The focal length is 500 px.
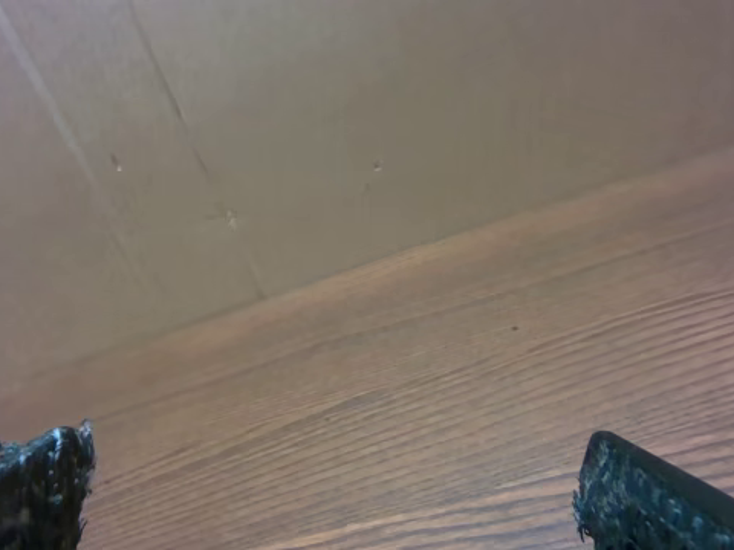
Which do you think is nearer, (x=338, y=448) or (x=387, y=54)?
(x=338, y=448)

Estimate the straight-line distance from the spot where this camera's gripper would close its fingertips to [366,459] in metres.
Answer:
0.270

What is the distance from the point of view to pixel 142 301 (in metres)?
0.656

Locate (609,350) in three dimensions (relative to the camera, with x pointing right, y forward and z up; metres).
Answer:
(0.173, 0.363, -0.054)

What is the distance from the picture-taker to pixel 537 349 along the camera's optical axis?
1.279 ft

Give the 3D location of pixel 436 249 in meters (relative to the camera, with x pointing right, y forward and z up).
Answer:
(0.084, 0.608, 0.031)

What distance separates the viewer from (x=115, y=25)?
521 mm

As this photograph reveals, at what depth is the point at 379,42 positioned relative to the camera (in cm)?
53.8

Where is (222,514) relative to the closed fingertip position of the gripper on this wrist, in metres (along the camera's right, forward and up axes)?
(-0.097, 0.250, -0.135)

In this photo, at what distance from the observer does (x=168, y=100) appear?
1.819ft

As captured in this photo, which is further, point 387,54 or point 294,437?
point 387,54

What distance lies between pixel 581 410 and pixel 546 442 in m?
0.034

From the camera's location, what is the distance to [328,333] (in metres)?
0.519

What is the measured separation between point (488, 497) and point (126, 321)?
55.4 centimetres

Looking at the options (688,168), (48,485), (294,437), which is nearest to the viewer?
(48,485)

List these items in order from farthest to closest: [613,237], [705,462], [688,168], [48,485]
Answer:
1. [688,168]
2. [613,237]
3. [705,462]
4. [48,485]

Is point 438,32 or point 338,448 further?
point 438,32

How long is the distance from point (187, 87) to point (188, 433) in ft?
1.229

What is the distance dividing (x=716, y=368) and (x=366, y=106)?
415 millimetres

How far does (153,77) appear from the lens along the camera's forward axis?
54.4cm

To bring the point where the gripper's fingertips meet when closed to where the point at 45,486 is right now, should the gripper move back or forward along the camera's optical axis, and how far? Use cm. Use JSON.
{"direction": "back", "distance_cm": 2.0}

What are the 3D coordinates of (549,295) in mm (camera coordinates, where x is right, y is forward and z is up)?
(161, 447, -18)

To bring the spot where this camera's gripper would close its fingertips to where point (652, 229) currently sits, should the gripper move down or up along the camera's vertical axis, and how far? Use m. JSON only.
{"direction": "up", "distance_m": 0.078}

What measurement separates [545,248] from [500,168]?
0.129 metres

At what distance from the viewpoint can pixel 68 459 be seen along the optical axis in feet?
0.268

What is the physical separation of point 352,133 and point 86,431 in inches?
17.24

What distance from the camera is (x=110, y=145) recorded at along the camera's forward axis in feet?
1.878
